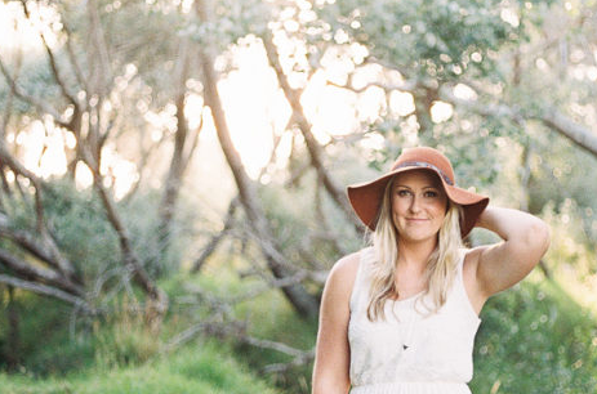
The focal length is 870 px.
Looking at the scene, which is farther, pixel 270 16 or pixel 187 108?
pixel 187 108

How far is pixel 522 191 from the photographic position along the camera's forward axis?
1048cm

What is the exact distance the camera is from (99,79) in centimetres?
962

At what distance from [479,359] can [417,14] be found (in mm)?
4352

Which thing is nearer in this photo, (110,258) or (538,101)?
(538,101)

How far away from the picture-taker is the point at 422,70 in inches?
278

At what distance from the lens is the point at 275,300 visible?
454 inches

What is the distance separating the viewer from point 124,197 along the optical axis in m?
13.7

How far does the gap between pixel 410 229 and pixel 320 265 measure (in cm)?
759

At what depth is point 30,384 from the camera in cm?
865

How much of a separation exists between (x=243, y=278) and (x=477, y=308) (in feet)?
26.8

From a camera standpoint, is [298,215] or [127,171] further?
[127,171]

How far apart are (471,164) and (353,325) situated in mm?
4324

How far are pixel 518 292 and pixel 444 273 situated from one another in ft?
25.1

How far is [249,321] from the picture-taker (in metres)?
10.2

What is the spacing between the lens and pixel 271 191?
12818mm

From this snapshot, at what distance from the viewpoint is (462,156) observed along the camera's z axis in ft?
22.9

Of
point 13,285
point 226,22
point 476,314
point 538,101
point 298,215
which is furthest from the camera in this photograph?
point 298,215

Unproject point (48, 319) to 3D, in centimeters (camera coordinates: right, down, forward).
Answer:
(-323, 160, 1149)

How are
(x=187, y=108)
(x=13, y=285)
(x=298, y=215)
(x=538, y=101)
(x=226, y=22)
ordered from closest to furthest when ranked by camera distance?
(x=226, y=22), (x=538, y=101), (x=13, y=285), (x=298, y=215), (x=187, y=108)

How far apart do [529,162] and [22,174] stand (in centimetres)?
656

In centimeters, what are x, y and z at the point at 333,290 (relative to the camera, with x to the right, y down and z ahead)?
(12, 33, 303)

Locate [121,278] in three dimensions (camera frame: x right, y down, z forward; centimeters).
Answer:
(-206, 96, 1037)
